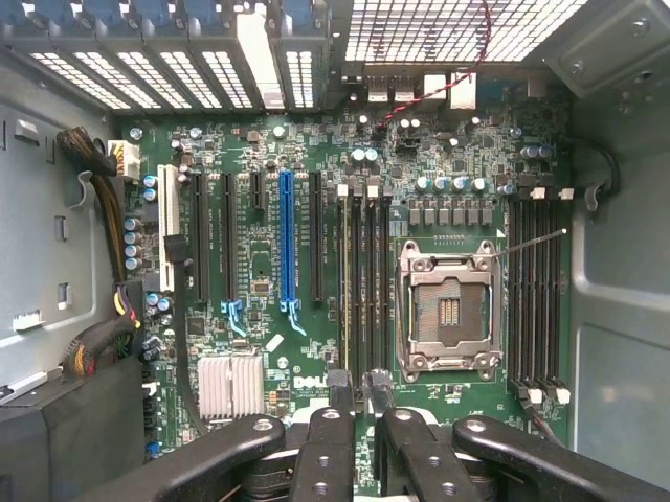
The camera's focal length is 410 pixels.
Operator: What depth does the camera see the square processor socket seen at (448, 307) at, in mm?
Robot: 301
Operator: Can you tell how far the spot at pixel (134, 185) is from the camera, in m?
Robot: 0.293
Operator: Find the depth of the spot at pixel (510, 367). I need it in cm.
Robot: 30.3
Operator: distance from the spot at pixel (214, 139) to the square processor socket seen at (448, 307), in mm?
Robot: 208
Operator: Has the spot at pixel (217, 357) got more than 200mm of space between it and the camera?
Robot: yes
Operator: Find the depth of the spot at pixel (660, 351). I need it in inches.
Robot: 9.0
